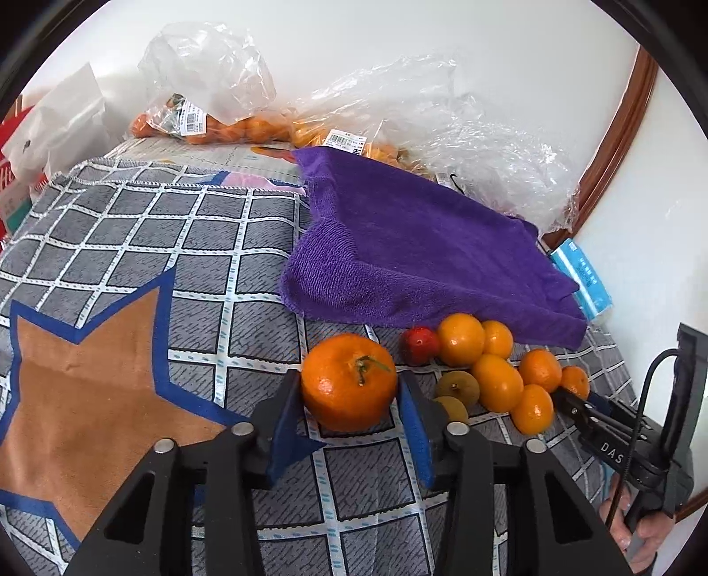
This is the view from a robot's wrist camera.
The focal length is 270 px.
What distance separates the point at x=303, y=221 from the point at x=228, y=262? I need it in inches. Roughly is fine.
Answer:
I'd say 3 inches.
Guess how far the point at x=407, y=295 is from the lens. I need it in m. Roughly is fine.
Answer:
Somewhere near 0.15 meters.
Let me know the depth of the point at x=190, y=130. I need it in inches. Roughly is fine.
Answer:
Somewhere near 9 inches.
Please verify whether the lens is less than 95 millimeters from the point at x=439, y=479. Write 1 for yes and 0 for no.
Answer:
1
